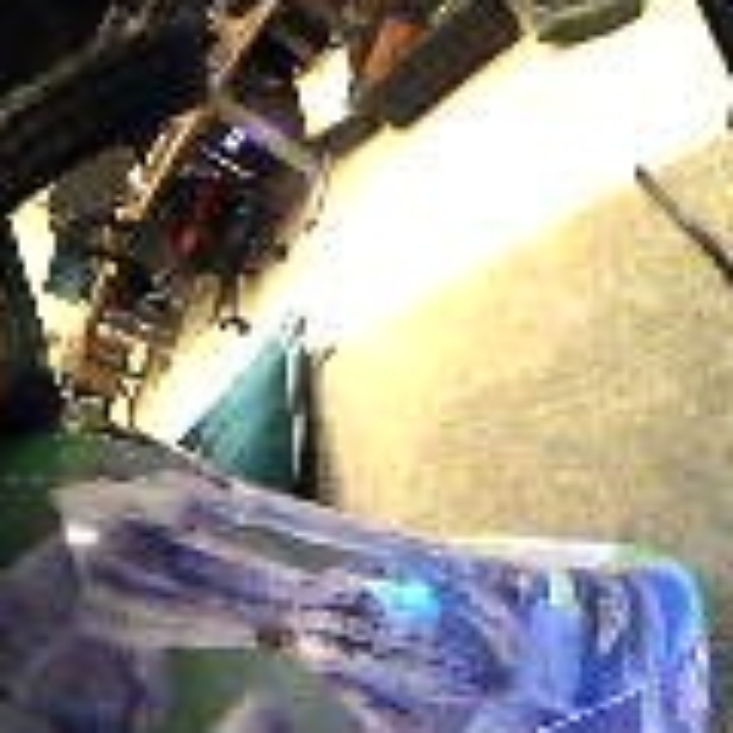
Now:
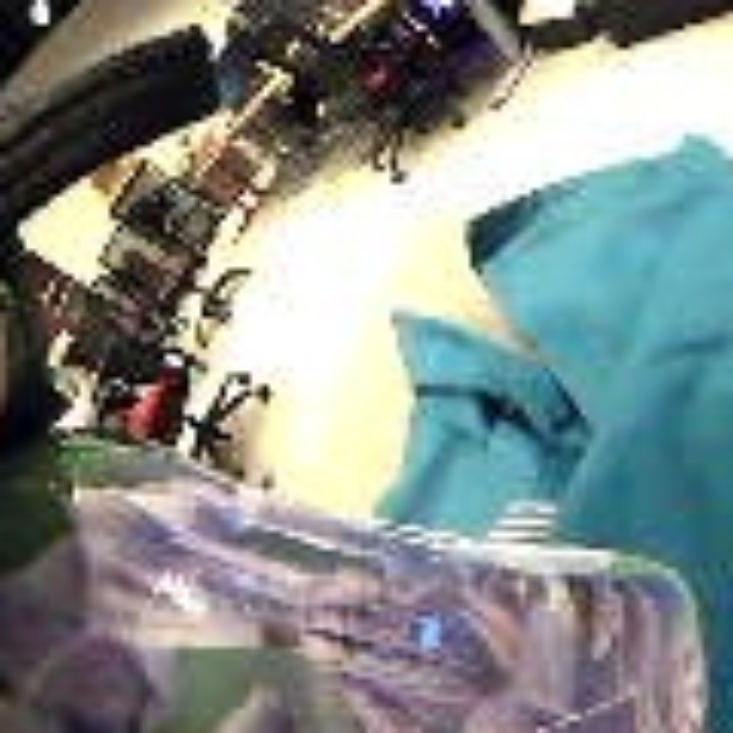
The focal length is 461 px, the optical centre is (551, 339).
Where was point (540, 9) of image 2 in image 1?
[320, 119]
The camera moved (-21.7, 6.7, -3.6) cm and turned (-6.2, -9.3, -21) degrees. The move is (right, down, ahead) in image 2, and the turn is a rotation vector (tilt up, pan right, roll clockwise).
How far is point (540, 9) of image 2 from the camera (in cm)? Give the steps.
Match in image 1: (320, 119)
Lens distortion: too large to triangulate
Estimated depth ≈ 175.4 cm
